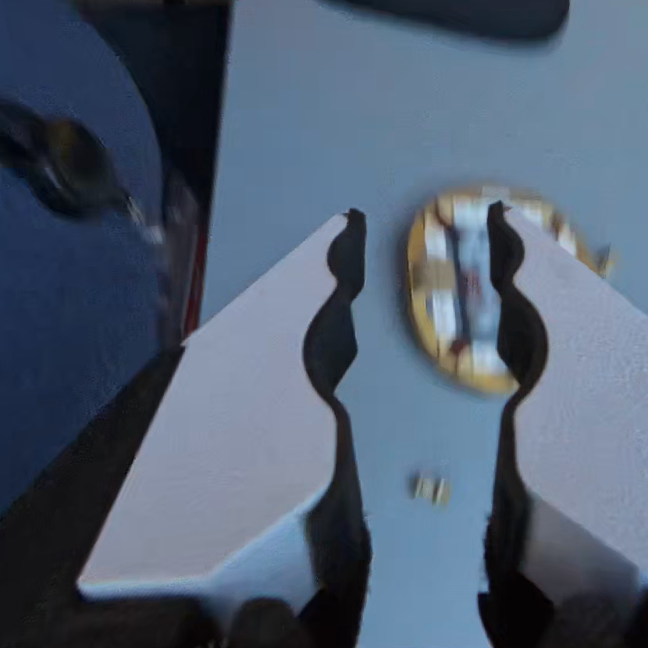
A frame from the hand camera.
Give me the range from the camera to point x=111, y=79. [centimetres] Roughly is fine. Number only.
28
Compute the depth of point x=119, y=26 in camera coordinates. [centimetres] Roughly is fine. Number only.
41
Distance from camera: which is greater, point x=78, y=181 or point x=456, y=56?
point x=456, y=56
